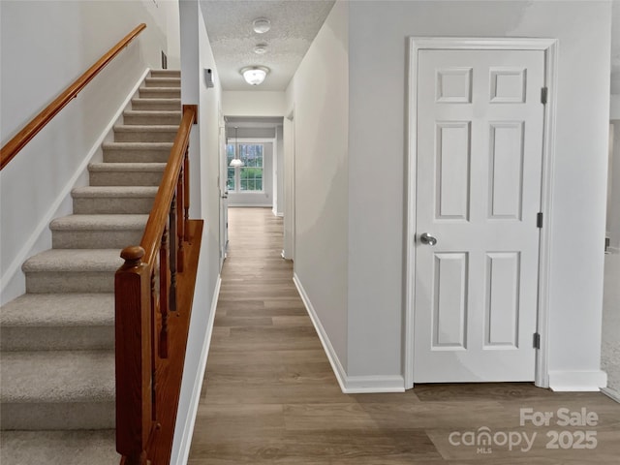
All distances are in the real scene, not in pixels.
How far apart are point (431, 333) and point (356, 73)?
1616 millimetres

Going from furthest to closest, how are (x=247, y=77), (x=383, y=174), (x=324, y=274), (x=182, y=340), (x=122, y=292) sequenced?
(x=247, y=77)
(x=324, y=274)
(x=383, y=174)
(x=182, y=340)
(x=122, y=292)

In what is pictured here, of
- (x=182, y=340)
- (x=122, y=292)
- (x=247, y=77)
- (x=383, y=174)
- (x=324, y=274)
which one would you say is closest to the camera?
(x=122, y=292)

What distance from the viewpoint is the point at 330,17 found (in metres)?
3.23

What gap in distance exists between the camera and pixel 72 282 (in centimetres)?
250

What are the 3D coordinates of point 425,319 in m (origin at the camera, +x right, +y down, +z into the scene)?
(0.70, 0.53, 2.78)

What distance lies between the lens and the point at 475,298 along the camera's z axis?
2.80 meters

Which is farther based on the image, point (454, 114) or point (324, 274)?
point (324, 274)

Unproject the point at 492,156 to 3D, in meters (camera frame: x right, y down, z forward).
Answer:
(1.10, -0.46, 2.76)

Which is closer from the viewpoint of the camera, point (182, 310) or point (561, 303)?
point (182, 310)

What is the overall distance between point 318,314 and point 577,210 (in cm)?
209

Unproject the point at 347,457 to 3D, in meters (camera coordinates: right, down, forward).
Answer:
(0.17, 1.04, 2.12)

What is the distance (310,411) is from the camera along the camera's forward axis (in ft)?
8.36

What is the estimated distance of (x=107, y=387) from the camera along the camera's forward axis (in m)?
1.85

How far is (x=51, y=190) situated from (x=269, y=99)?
14.3 ft

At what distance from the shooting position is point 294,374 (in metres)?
3.04

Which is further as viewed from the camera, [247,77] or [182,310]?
[247,77]

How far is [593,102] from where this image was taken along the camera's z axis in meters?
2.78

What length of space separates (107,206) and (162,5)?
14.1ft

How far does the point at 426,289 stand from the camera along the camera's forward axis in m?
2.77

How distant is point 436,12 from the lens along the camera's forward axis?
266 centimetres

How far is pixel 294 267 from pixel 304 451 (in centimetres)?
364

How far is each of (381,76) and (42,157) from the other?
2.05 m
